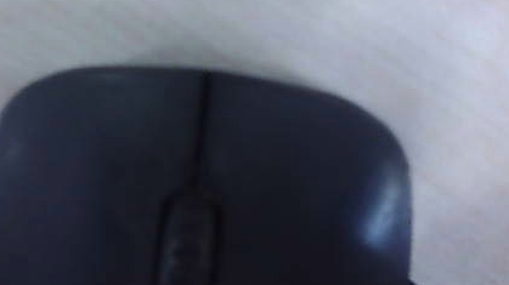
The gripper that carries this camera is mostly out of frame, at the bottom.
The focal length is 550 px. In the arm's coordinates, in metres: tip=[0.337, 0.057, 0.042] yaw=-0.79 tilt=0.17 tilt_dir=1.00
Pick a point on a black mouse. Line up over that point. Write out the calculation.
Black mouse: pixel (187, 228)
Where the gripper would land: (177, 281)
Error right in the image ≈ 0.003 m
Error up in the image ≈ 0.016 m
Image right, in the arm's axes = (cos(yaw), sin(yaw)) = (cos(-0.79), sin(-0.79)) = (0.704, -0.710)
Image up, in the arm's axes = (-sin(yaw), cos(yaw)) = (0.710, 0.704)
Move = error right × image right + error up × image up = 0.003 × (0.704, -0.710) + 0.016 × (0.710, 0.704) = (0.013, 0.009) m
Target = tip + move = (0.337, 0.057) + (0.013, 0.009) = (0.350, 0.066) m
Length of the move = √(0.013² + 0.009²) = 0.016 m
Lined up before moving (within 0.02 m)? 0.016 < 0.02, so yes
